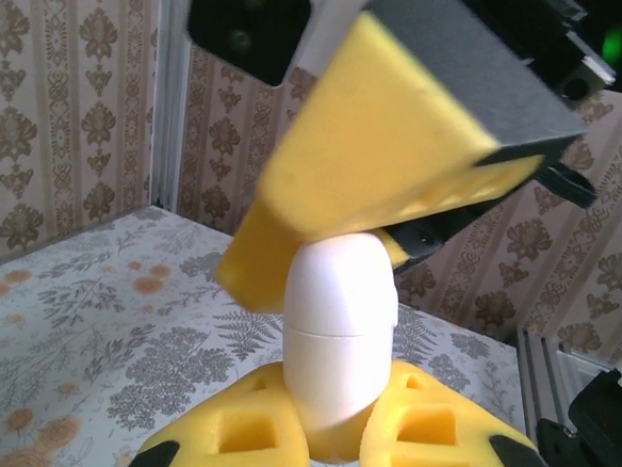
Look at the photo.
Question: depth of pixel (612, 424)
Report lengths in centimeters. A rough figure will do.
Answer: 35 cm

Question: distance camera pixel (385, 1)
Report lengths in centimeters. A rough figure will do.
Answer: 7 cm

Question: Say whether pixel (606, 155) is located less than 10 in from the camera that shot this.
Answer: no

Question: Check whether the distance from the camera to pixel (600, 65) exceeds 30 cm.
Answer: no

